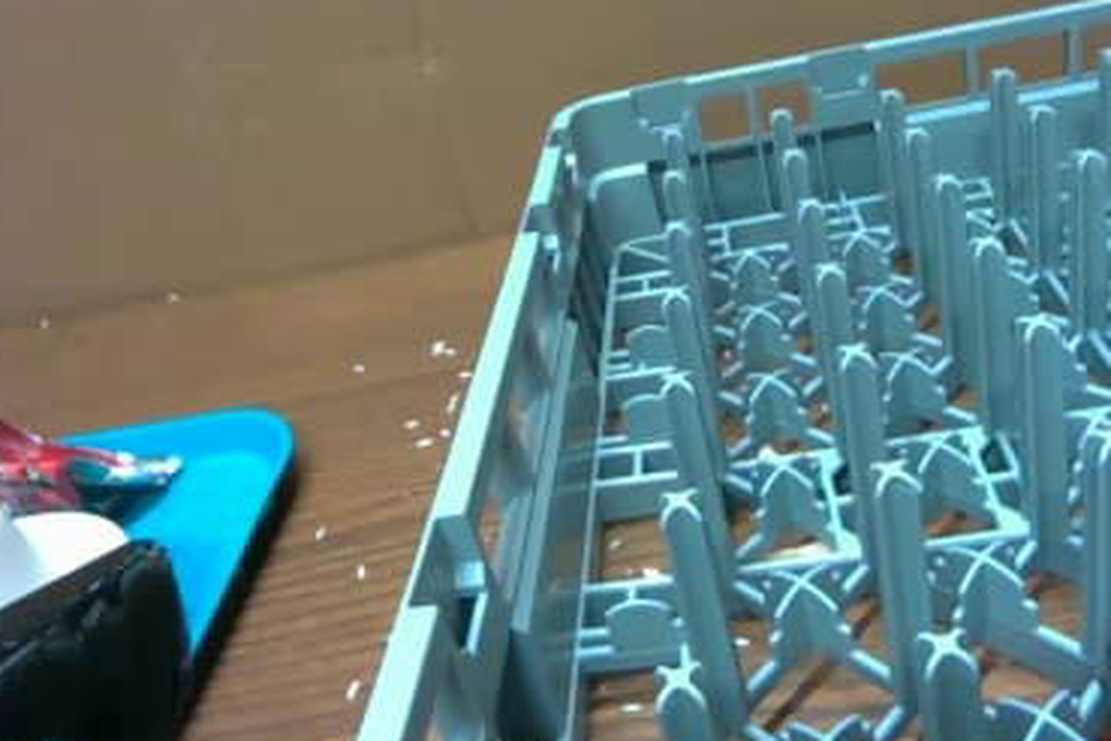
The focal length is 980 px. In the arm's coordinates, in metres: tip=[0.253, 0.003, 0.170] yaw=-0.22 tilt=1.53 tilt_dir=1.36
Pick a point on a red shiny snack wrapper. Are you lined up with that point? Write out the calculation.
Red shiny snack wrapper: at (28, 471)
Spot straight below the gripper: below the picture
Gap right in the picture ≈ -0.304 m
Gap up in the picture ≈ 0.259 m
Picture right, in the arm's axes = (cos(yaw), sin(yaw)) = (cos(-0.22), sin(-0.22)) = (0.976, -0.218)
Picture up, in the arm's axes = (-sin(yaw), cos(yaw)) = (0.218, 0.976)
Move = gap right * picture right + gap up * picture up = -0.304 * (0.976, -0.218) + 0.259 * (0.218, 0.976) = (-0.240, 0.319) m
Goal = tip + move = (0.253, 0.003) + (-0.240, 0.319) = (0.013, 0.322) m
Length of the move = sqrt((-0.240)^2 + 0.319^2) = 0.399 m
Lined up (within 0.02 m)? 0.399 >= 0.02, so no
